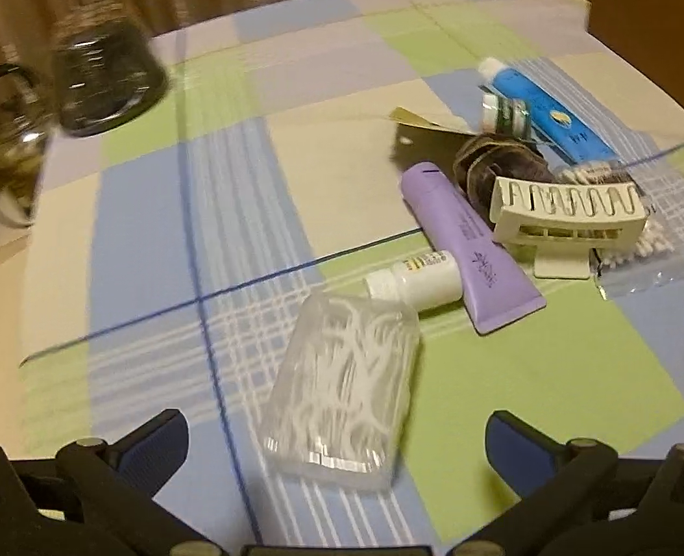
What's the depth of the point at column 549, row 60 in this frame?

approx. 412 millimeters

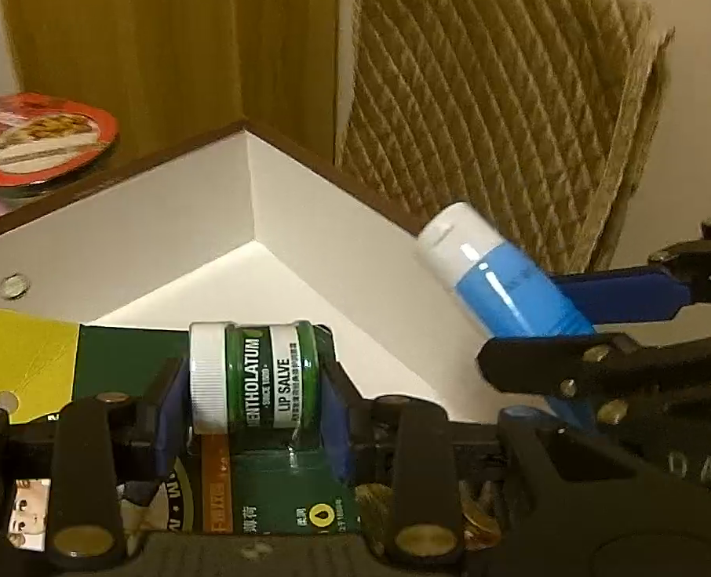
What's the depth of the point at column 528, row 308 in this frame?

approx. 183 millimeters

